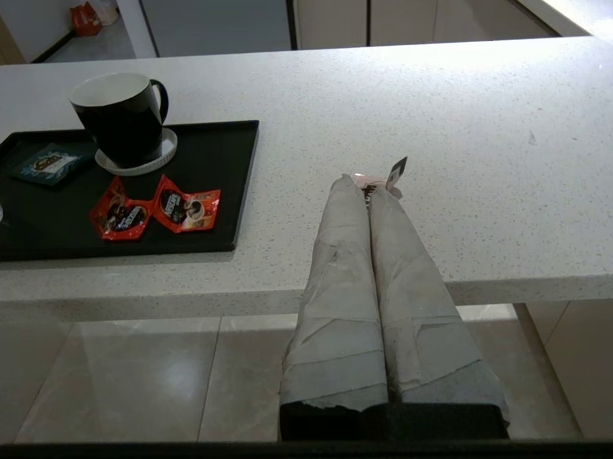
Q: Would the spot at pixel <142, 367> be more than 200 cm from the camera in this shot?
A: No
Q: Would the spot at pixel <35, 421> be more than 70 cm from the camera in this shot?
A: Yes
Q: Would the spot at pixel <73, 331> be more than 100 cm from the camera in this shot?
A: Yes
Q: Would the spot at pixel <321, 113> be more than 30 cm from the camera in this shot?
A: Yes
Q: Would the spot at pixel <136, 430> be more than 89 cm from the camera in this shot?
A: Yes
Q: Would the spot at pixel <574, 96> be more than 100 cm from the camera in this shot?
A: No
